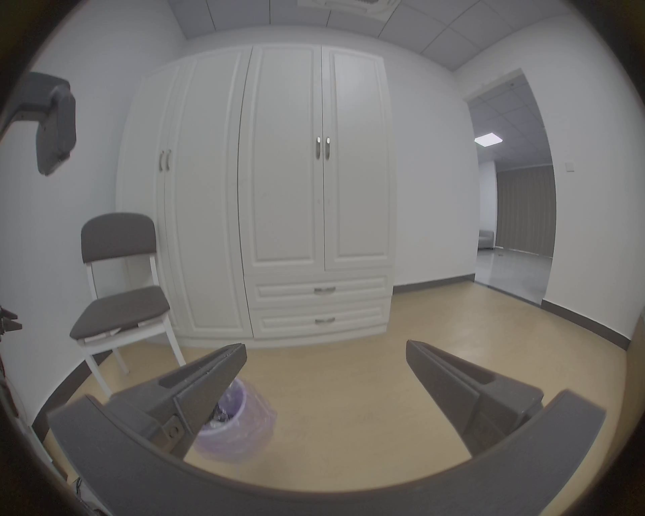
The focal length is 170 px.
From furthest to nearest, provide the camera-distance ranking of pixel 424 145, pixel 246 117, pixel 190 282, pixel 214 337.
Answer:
pixel 424 145
pixel 214 337
pixel 190 282
pixel 246 117

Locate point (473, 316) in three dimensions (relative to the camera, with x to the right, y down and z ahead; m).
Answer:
(1.189, 0.462, 1.070)

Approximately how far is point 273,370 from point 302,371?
0.144m

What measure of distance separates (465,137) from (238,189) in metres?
2.504

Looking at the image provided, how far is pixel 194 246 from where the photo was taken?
2.382ft

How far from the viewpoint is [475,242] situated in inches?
68.92

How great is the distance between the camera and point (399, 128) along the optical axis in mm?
1333

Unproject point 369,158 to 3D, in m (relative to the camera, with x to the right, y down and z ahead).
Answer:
(0.236, -0.504, 0.797)

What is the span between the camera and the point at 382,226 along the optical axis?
2.885ft

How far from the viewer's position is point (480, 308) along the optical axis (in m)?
1.168

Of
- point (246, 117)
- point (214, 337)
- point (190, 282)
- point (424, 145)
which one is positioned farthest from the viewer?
point (424, 145)

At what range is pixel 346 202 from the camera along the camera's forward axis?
823 mm

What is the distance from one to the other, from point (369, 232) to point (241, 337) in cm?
88.9

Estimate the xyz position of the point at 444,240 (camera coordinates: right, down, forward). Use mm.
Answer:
(1309, -195, 1638)

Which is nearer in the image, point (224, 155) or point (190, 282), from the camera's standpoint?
point (224, 155)

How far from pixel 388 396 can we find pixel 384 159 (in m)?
1.115

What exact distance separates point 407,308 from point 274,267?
112.2 centimetres

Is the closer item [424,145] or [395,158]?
[395,158]

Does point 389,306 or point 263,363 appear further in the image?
point 389,306

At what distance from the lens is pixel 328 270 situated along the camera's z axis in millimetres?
870

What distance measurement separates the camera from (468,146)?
1.491m

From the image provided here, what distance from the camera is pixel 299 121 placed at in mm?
702

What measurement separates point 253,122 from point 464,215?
2.197 metres
